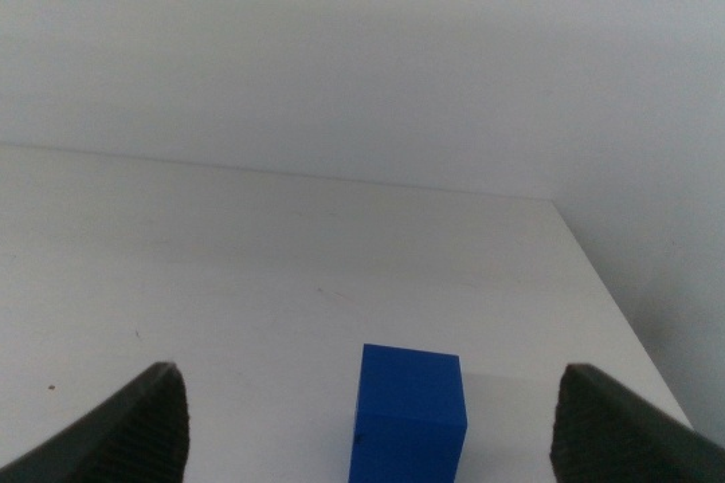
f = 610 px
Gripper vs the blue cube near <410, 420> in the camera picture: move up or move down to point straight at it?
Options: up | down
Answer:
down
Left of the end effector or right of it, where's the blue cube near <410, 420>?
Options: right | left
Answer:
right
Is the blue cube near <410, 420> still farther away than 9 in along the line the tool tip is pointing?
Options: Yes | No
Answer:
No
